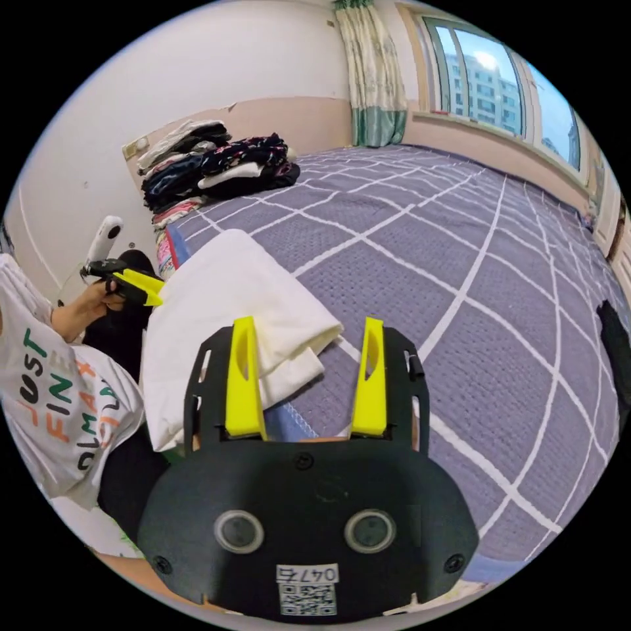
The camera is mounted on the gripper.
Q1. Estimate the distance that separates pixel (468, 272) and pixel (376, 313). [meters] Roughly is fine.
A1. Around 0.24 m.

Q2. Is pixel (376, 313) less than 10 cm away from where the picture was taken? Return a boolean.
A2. false

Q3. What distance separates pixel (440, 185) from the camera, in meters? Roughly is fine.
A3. That's 0.61 m.

